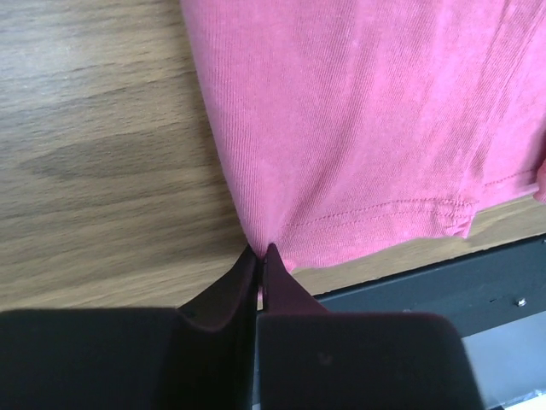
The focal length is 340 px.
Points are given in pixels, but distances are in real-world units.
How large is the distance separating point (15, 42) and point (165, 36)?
0.115 ft

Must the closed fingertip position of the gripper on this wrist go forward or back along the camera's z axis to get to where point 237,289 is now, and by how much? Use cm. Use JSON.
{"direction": "back", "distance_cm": 5.7}

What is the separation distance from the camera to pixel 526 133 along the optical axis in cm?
15.2

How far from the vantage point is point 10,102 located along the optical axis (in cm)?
8.8

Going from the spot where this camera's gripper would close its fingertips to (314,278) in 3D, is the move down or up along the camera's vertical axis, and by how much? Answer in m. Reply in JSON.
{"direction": "down", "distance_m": 0.020}

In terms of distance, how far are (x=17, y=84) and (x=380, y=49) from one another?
4.10 inches

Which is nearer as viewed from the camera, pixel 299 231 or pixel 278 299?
pixel 278 299

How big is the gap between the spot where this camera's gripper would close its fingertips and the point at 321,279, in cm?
5.3

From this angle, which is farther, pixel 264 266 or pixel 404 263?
pixel 404 263

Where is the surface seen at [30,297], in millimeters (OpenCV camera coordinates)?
(-99, 36, 134)

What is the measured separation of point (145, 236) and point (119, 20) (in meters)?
0.076

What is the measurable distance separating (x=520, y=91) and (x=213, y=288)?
0.142m

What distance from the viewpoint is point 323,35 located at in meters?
0.097

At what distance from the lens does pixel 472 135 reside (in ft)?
0.468

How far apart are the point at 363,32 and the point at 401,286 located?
16.5 cm

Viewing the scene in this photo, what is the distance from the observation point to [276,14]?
0.089 metres

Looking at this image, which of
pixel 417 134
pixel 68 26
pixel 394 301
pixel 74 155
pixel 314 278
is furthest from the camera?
pixel 394 301

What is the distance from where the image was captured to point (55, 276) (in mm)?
131

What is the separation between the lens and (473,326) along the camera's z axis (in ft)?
0.979

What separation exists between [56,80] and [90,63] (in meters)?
0.010

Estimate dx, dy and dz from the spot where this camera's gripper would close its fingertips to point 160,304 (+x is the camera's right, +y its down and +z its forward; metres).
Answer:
(-0.049, 0.027, 0.011)

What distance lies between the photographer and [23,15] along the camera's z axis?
0.256 feet

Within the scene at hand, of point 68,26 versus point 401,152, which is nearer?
point 68,26

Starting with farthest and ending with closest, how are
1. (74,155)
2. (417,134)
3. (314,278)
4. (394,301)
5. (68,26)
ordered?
1. (394,301)
2. (314,278)
3. (417,134)
4. (74,155)
5. (68,26)

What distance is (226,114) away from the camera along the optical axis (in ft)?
0.338

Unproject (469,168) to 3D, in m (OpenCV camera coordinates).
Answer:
(0.091, -0.019, 0.155)

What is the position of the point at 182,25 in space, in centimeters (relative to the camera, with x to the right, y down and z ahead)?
(-2.5, -4.9, 8.8)
